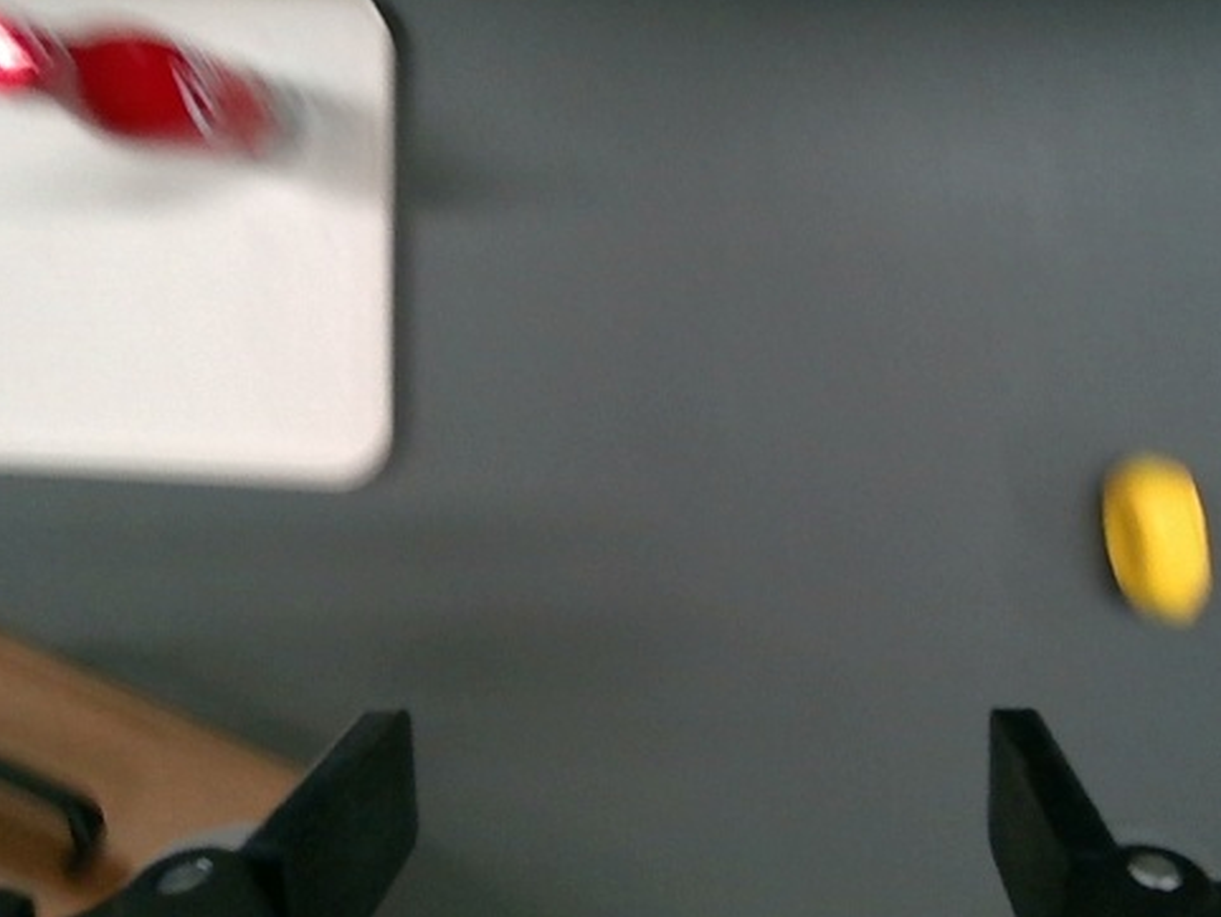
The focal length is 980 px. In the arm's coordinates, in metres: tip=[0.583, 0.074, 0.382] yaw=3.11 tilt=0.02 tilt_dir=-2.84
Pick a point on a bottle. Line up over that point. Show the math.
Bottle: pixel (140, 87)
Spot straight below the gripper: (725, 404)
Offset right in the image ~ -0.239 m
Offset up in the image ~ 0.155 m
Image right, in the arm's axes = (cos(yaw), sin(yaw)) = (cos(3.11), sin(3.11)) = (-1.000, 0.032)
Image up, in the arm's axes = (-sin(yaw), cos(yaw)) = (-0.032, -1.000)
Move = offset right * image right + offset up * image up = -0.239 * (-1.000, 0.032) + 0.155 * (-0.032, -1.000) = (0.234, -0.163) m
Target = tip + move = (0.583, 0.074) + (0.234, -0.163) = (0.817, -0.089) m
Distance to move = sqrt(0.234**2 + (-0.163)**2) = 0.285 m
Lined up before the move (within 0.02 m)? 0.285 >= 0.02, so no
